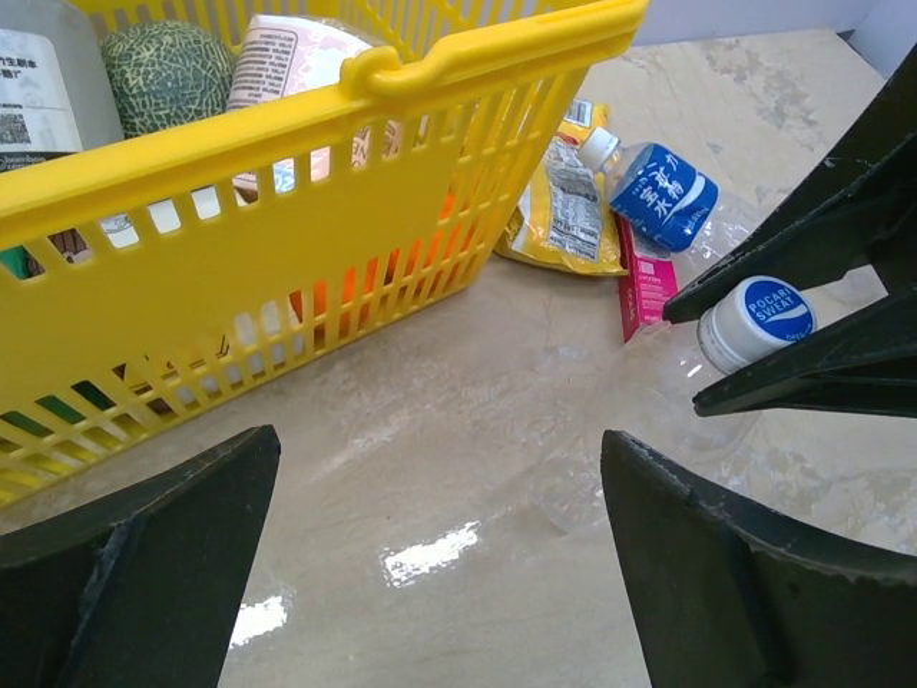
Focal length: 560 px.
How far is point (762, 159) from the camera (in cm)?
60.0
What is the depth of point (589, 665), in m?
0.330
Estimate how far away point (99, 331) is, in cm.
23.3
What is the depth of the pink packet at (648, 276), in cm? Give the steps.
Actual size ≈ 4.4 cm
Edge pixels: (619, 278), (675, 275)
Size in the image = √((675 − 619)² + (278 − 275)²) = 56 px
Distance from the camera = focal length × actual size ÷ size in the image = 560 × 4.4 ÷ 56 = 44.0 cm
